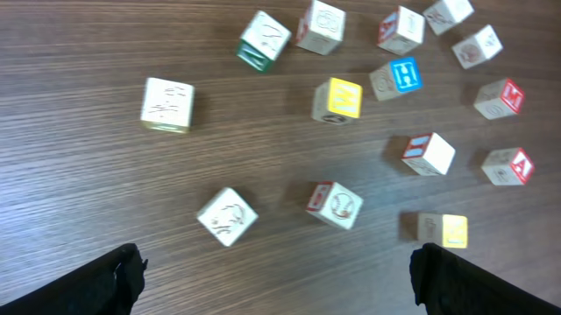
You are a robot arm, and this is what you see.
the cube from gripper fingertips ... 0.315 meters
